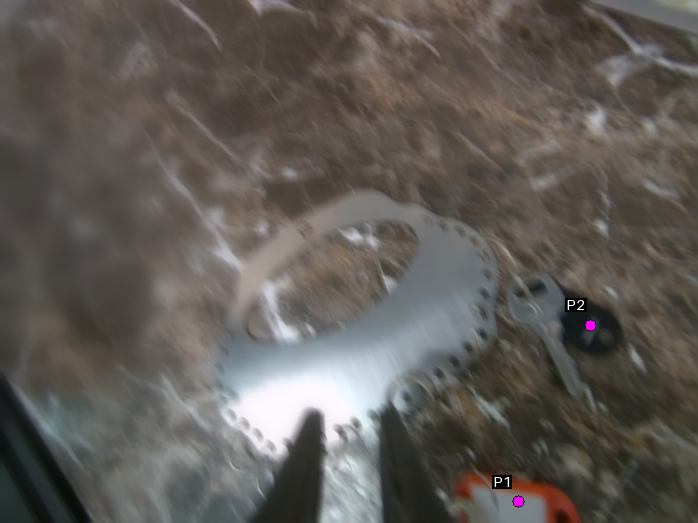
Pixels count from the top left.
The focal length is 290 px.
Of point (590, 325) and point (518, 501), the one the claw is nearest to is point (518, 501).
